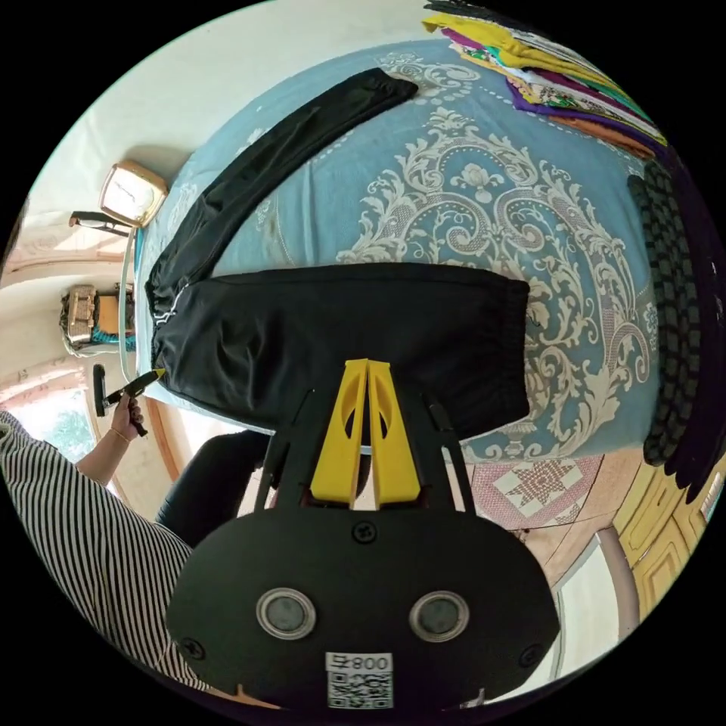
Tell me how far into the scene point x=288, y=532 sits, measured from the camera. Its depth is about 4.4 centimetres.
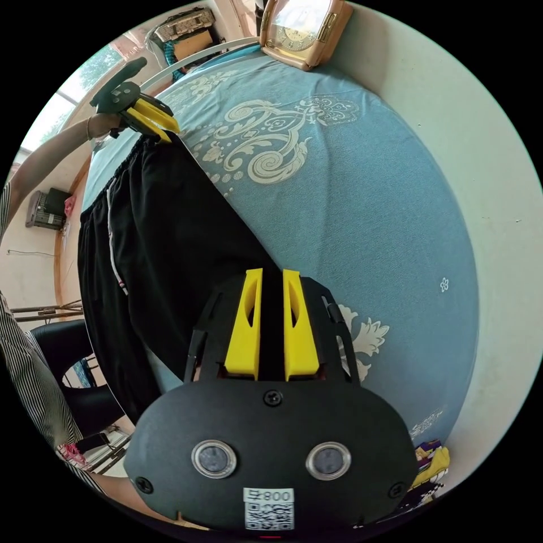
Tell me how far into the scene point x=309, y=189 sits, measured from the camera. Its depth is about 22.2 centimetres.
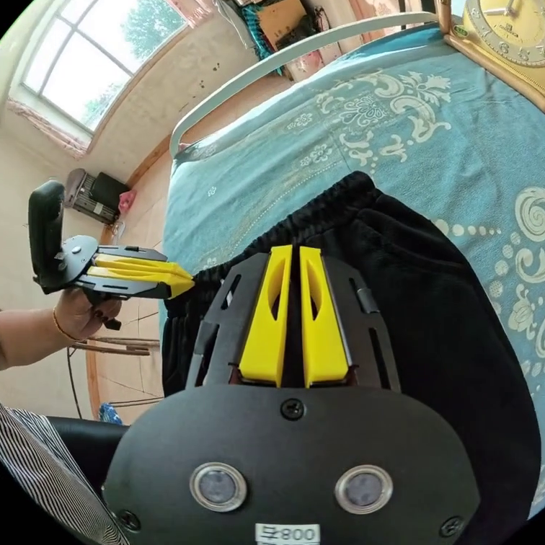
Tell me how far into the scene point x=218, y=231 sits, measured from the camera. Its depth is about 39.7 centimetres.
